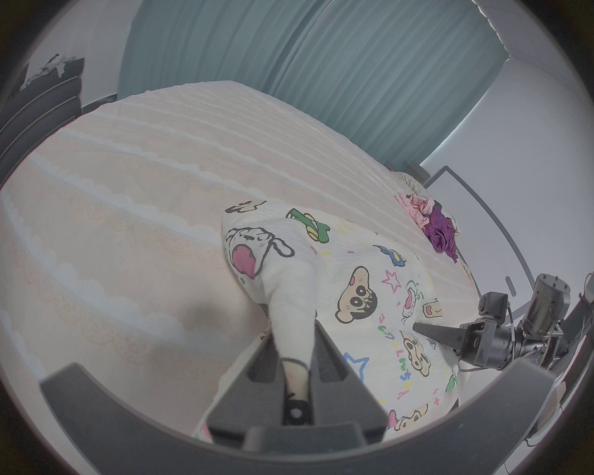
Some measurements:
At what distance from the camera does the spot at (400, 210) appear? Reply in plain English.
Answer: I'd say 20.5 inches.
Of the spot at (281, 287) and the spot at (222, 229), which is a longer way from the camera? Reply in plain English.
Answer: That's the spot at (222, 229).
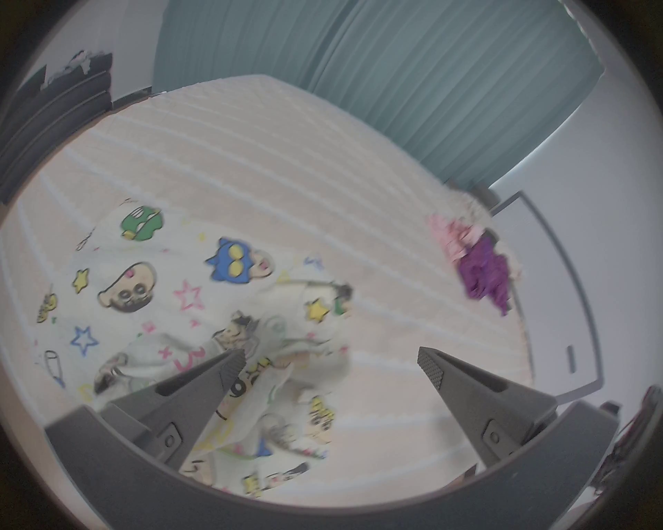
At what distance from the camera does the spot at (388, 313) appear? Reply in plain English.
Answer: I'd say 10.4 inches.
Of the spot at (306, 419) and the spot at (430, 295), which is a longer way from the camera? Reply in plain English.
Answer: That's the spot at (430, 295).
